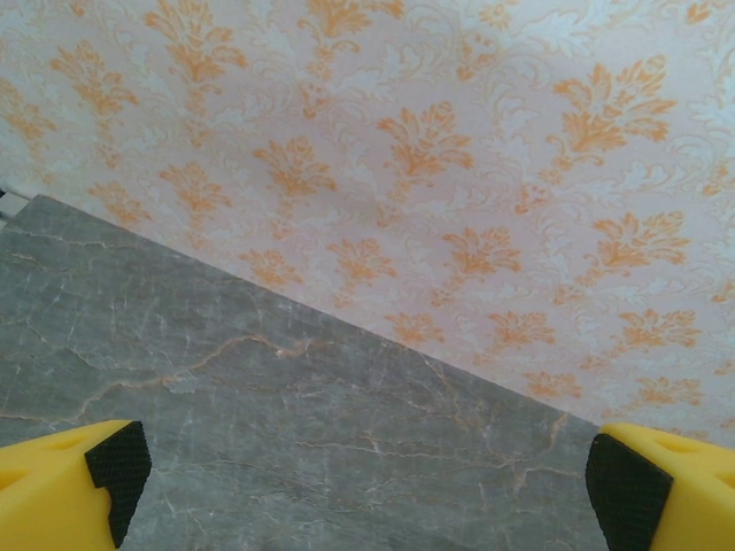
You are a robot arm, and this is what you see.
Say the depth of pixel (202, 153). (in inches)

12.6 inches

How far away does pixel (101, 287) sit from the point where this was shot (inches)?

15.3 inches

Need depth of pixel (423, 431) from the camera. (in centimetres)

40.5 centimetres

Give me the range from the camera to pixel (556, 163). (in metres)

0.249 metres

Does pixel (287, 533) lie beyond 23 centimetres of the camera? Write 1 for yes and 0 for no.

1

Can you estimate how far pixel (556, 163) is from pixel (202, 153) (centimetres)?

23.3 centimetres

